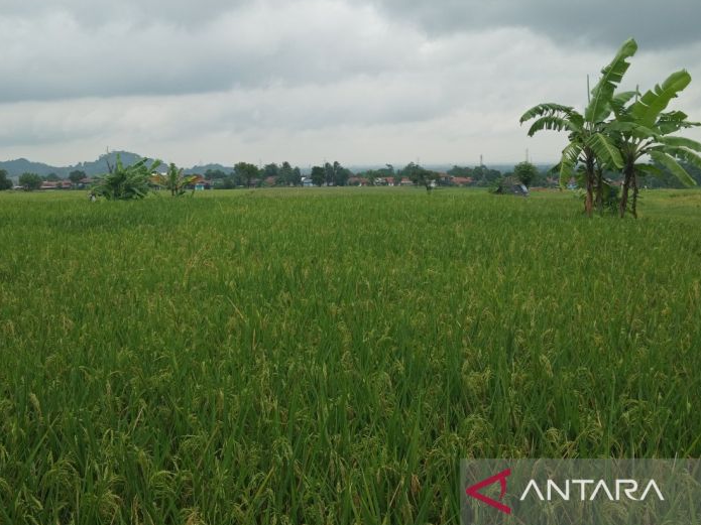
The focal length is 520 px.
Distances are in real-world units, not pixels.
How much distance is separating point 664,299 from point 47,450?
4.70m

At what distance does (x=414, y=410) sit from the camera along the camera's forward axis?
235cm

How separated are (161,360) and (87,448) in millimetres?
1003

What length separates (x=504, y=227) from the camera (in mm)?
10528

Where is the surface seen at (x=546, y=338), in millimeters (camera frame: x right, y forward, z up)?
(1284, 3459, -497)

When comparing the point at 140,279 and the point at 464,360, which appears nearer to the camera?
the point at 464,360

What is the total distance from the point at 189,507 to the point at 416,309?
2716mm

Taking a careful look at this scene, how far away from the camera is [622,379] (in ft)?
9.07

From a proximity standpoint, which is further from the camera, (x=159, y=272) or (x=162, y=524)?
(x=159, y=272)

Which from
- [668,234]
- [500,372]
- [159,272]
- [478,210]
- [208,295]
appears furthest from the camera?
[478,210]

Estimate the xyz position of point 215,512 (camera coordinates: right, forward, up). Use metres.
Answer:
(-0.42, 1.62, -0.78)

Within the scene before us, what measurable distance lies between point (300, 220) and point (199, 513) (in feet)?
33.6

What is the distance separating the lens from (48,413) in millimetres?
2117

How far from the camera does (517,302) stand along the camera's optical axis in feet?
14.2

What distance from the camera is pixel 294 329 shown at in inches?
137

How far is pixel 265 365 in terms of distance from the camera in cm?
267

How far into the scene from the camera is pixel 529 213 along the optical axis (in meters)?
14.5

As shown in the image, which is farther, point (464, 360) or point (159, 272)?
point (159, 272)

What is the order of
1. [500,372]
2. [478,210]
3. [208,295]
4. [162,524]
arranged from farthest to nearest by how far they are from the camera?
[478,210]
[208,295]
[500,372]
[162,524]

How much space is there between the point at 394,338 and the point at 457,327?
1.54ft

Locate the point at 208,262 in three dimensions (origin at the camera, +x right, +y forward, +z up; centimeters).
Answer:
(-177, 642, 0)

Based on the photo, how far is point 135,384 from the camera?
254cm

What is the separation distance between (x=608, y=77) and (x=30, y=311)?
1328 cm
